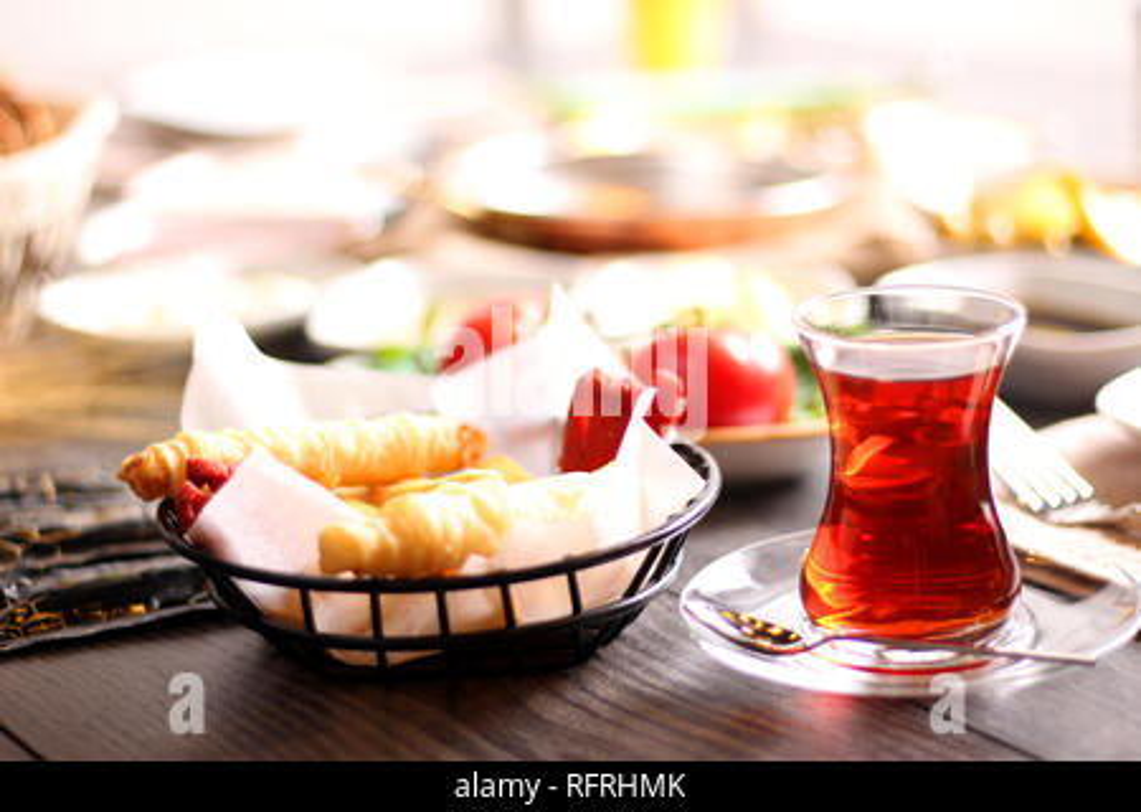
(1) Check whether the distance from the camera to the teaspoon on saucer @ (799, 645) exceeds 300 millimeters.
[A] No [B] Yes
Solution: [B] Yes
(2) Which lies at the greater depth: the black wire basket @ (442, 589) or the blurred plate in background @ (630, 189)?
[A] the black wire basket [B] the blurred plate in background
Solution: [B] the blurred plate in background
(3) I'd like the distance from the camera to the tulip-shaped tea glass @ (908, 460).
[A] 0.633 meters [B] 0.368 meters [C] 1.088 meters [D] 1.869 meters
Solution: [A] 0.633 meters
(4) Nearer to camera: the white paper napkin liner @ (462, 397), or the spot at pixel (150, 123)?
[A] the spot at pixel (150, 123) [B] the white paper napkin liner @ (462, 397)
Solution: [B] the white paper napkin liner @ (462, 397)
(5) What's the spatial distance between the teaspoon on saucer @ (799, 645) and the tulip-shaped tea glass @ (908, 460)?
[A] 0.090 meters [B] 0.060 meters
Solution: [B] 0.060 meters
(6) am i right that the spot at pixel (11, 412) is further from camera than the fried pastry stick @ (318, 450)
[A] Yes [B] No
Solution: [A] Yes
